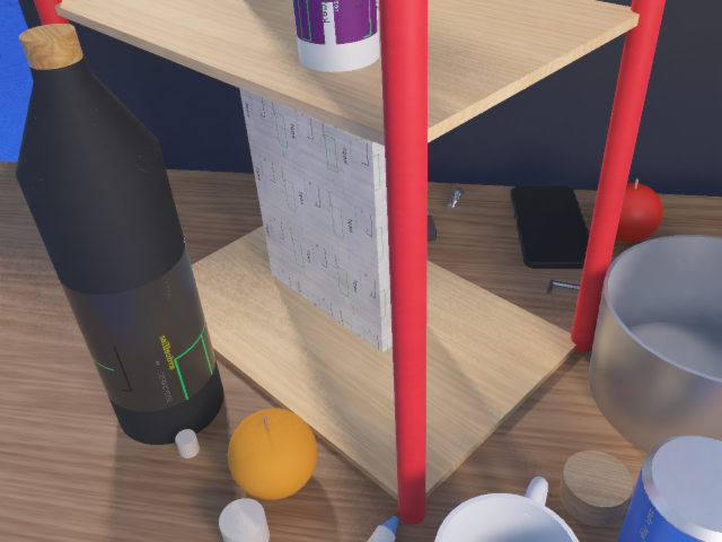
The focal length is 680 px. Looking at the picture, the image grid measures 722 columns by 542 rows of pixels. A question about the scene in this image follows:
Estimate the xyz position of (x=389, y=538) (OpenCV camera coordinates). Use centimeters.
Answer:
(1.9, 17.7, 45.1)

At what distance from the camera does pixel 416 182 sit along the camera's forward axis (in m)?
0.305

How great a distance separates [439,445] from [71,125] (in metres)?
0.336

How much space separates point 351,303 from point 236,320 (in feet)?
0.394

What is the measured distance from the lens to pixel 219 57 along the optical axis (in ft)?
1.310

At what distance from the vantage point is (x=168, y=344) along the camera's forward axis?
0.484 meters

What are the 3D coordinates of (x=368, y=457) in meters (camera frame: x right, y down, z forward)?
(0.005, 0.140, 0.509)

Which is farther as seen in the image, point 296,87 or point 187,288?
point 187,288

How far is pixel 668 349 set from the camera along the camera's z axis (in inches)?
22.97

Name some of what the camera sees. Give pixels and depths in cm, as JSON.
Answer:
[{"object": "cylinder", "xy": [596, 488], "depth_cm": 45.9}, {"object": "phone", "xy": [549, 227], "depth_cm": 73.0}, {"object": "cap", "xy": [244, 522], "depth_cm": 45.3}, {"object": "bottle", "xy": [115, 243], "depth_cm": 42.3}]

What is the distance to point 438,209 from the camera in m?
0.785

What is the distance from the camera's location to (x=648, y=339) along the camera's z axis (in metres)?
0.594

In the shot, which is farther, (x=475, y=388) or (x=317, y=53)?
(x=475, y=388)

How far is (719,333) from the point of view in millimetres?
595

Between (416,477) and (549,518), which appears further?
(416,477)

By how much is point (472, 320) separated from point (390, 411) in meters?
0.130

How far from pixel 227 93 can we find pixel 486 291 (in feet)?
1.923

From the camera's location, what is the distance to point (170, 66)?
103.2cm
